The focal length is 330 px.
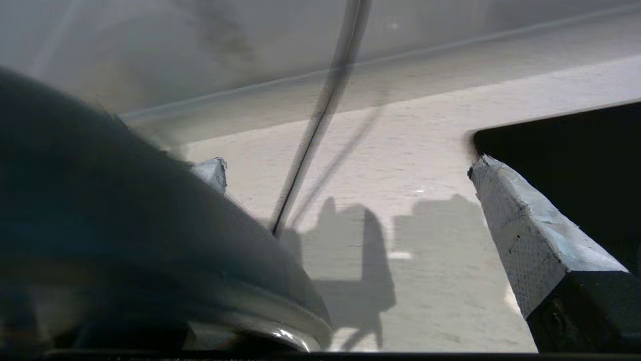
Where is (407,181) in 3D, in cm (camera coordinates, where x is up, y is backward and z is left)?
(0.3, -30.5, -8.1)

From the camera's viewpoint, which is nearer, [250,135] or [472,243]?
[472,243]

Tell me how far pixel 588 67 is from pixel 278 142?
12.45 inches

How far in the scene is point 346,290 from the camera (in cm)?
26.7

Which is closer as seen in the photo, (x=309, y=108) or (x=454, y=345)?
(x=454, y=345)

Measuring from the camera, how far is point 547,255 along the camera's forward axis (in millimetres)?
80

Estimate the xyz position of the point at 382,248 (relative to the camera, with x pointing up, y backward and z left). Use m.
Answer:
(-0.056, -0.280, -0.053)

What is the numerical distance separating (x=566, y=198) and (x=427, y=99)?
0.504ft

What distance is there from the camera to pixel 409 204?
0.294 meters

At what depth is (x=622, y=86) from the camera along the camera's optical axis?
0.297 meters

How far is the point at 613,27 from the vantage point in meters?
0.279

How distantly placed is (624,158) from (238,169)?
1.170 feet

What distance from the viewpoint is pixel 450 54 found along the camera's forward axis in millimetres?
287

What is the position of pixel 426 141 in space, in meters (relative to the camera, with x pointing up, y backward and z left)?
(0.042, -0.319, -0.104)

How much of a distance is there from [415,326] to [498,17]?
0.251m

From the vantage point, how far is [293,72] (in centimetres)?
32.6

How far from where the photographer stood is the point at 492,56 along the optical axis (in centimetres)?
29.0

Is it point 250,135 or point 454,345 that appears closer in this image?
point 454,345

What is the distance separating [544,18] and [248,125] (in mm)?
302

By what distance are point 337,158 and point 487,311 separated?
0.187 m

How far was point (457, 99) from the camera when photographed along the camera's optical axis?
0.333 meters
